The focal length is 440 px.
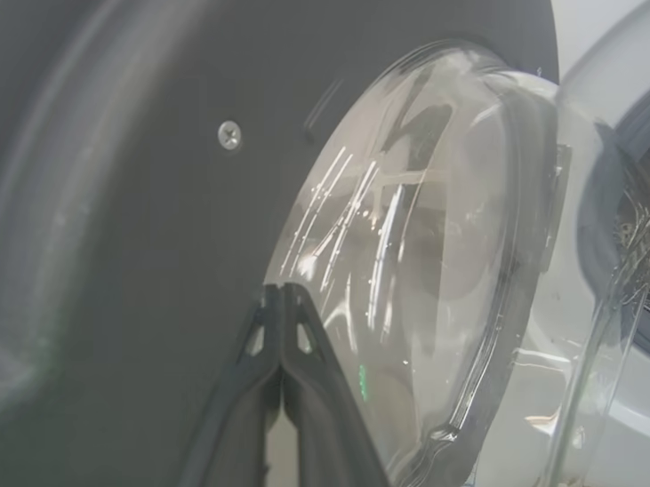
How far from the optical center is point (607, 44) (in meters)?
0.359

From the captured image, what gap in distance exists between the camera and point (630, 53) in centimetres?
35.6

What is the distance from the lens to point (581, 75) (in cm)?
37.7

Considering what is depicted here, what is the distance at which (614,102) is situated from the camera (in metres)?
0.378
